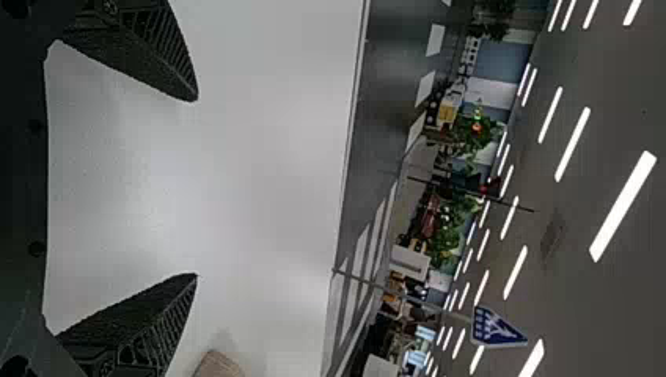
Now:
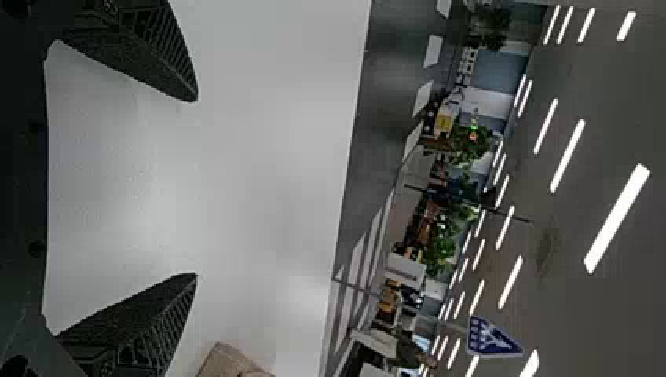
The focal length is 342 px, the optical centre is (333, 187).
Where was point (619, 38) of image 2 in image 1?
[626, 23]
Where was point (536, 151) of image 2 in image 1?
[540, 141]
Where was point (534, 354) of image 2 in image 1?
[539, 343]
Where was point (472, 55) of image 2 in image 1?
[474, 45]
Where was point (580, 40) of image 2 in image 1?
[585, 26]
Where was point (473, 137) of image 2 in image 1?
[477, 128]
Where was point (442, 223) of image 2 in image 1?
[446, 215]
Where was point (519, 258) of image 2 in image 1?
[523, 248]
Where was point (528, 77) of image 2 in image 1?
[532, 66]
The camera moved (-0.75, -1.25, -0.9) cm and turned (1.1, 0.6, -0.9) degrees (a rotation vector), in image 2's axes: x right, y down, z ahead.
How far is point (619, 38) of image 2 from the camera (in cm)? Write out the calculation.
Match in image 1: (626, 23)
Lens distortion: small
Corrected for the turn = (626, 23) rotated by (-1.1, -0.6, 0.9) degrees = (620, 37)
Shift in x = 620 − 619 = 1 px, too small to triangulate
Estimated depth ≈ 475.4 cm
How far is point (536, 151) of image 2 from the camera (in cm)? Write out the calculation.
Match in image 1: (540, 141)
Lens distortion: small
Corrected for the turn = (540, 141) rotated by (-1.1, -0.6, 0.9) degrees = (535, 151)
Shift in x = 535 − 536 = -1 px, too small to triangulate
Estimated depth ≈ 725.0 cm
